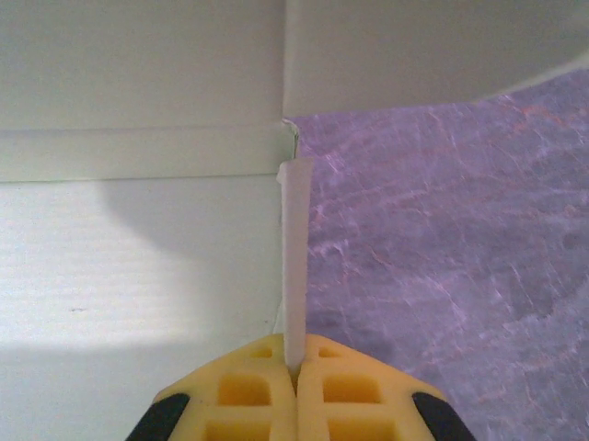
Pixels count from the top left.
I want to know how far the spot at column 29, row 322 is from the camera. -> 11.5 centimetres.
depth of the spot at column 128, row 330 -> 11.5 centimetres.
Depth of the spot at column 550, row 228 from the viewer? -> 23.2 centimetres.
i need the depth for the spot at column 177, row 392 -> 6.5 centimetres.
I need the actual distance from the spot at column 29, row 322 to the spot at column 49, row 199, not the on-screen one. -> 4.0 centimetres.
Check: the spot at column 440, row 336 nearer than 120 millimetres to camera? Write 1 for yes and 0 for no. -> 0
